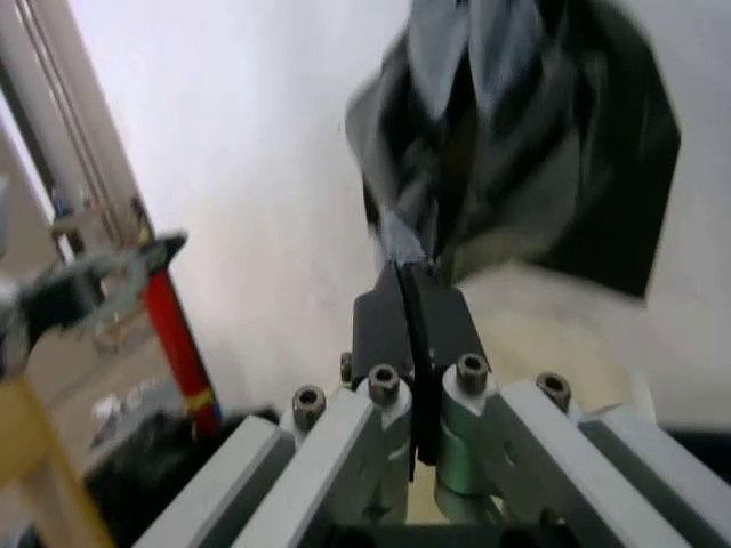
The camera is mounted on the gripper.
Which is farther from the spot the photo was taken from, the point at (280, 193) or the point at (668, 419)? the point at (280, 193)
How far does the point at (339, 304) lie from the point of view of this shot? 65.8 centimeters
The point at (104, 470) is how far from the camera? 76.9 centimeters
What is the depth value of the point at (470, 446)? 9.0 centimeters
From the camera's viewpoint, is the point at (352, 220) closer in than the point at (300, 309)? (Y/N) Y
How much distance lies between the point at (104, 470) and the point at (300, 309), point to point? 49.6 centimeters
